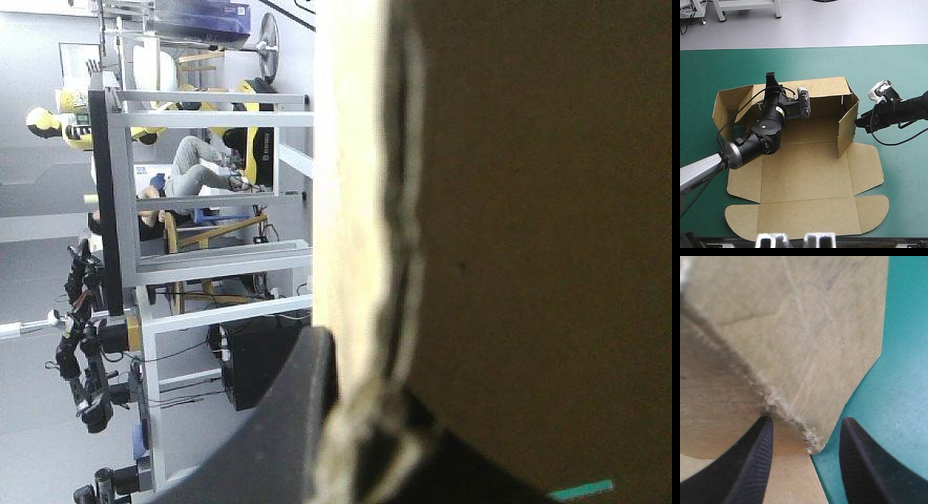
Depth comparison of the spot at (166,223) and the spot at (264,121): the farther is the spot at (166,223).
Depth comparison of the spot at (221,421) and the spot at (85,337): the farther is the spot at (221,421).
Depth comparison of the spot at (120,324) and the spot at (29,102): the farther is the spot at (29,102).
The segment joining the spot at (85,337) and the spot at (120,324) has a length of 0.13 m.
The camera sees the spot at (203,26) at a depth of 2.58 m.
